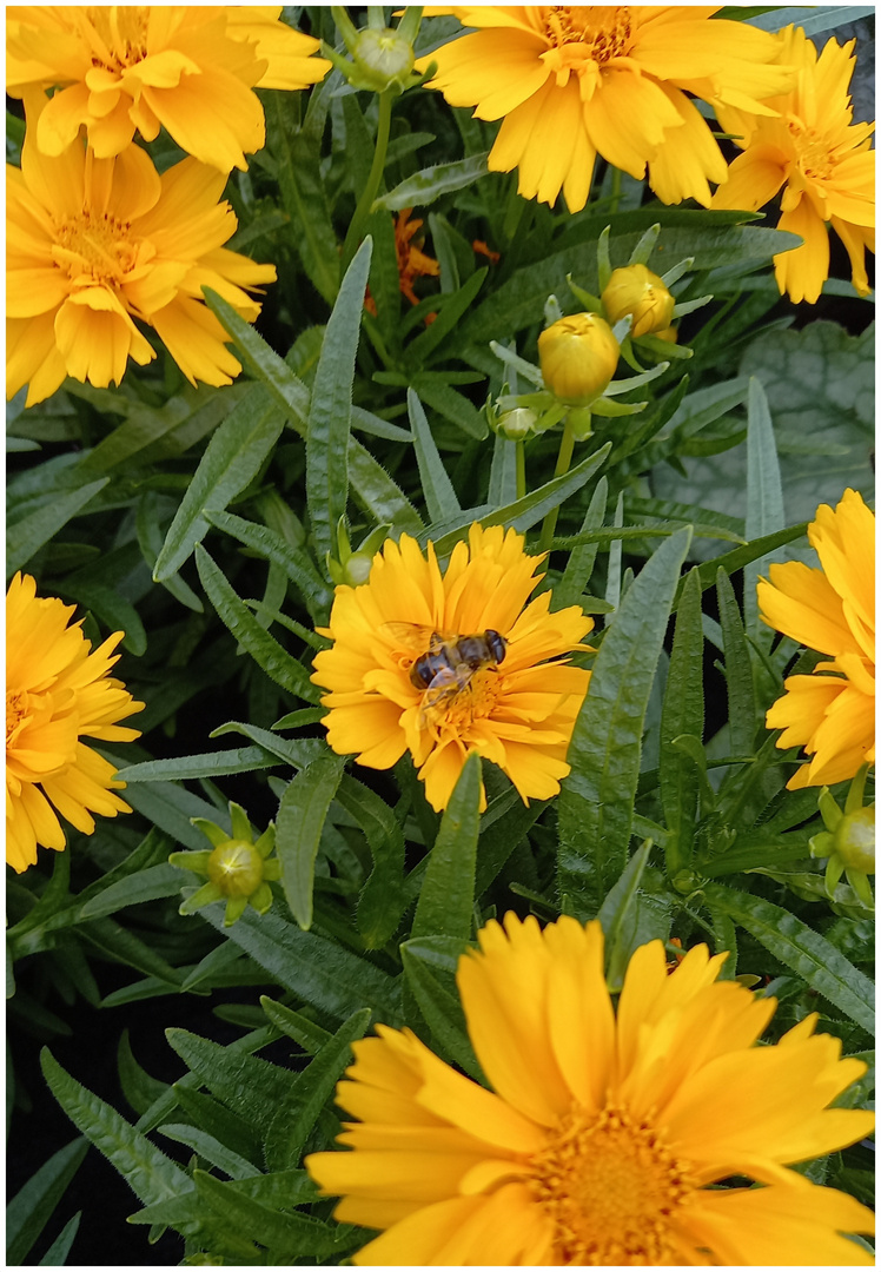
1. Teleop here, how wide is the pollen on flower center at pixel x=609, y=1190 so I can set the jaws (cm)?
About 1.5 centimeters.
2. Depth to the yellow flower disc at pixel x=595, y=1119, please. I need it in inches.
About 6.6 inches.
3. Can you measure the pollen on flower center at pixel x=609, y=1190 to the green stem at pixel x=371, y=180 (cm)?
About 13.8 centimeters.
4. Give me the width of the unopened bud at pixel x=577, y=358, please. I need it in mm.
About 11 millimeters.
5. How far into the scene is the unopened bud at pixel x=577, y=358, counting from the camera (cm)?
About 19.3 centimeters.
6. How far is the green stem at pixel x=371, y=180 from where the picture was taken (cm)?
About 22.4 centimeters.
